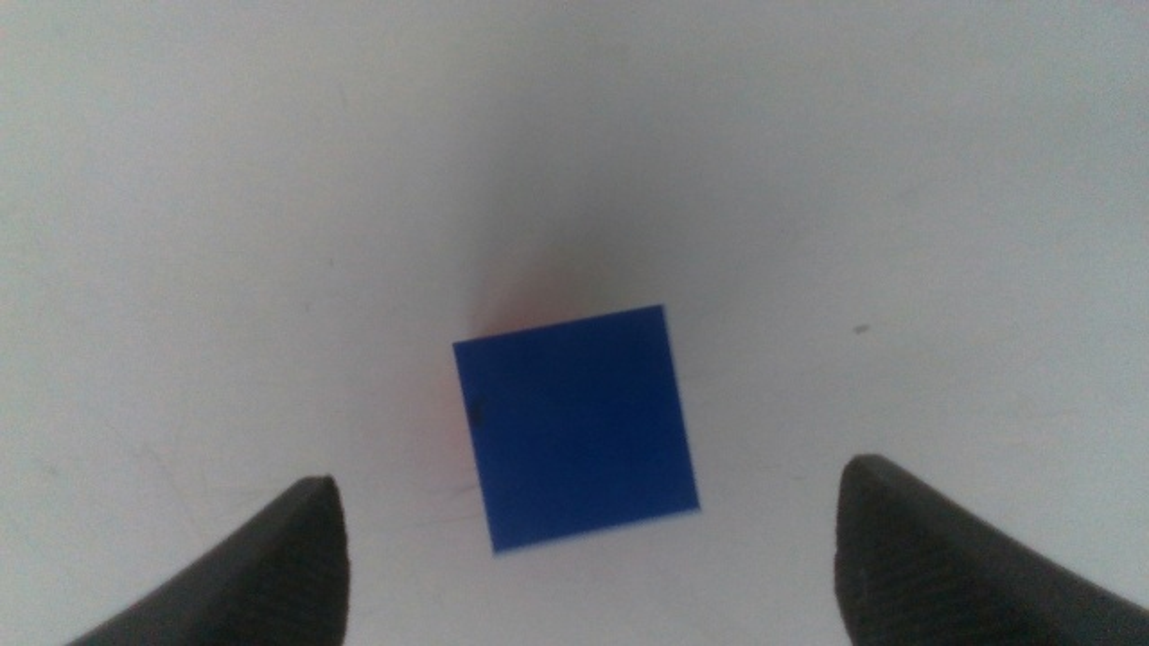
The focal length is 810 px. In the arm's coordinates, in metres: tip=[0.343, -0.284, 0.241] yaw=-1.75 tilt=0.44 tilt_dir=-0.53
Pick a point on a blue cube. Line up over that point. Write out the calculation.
Blue cube: at (568, 383)
Where the gripper would land: (539, 463)
Offset right in the picture ≈ 0.009 m
Offset up in the picture ≈ 0.020 m
Picture right, in the arm's axes = (cos(yaw), sin(yaw)) = (cos(-1.75), sin(-1.75)) = (-0.178, -0.984)
Picture up, in the arm's axes = (-sin(yaw), cos(yaw)) = (0.984, -0.178)
Move = offset right × picture right + offset up × picture up = 0.009 × (-0.178, -0.984) + 0.020 × (0.984, -0.178) = (0.018, -0.012) m
Target = tip + move = (0.343, -0.284) + (0.018, -0.012) = (0.361, -0.296) m
Length of the move = √(0.018² + (-0.012)²) = 0.022 m
Lined up already (within 0.02 m)? 0.022 ≥ 0.02, so no
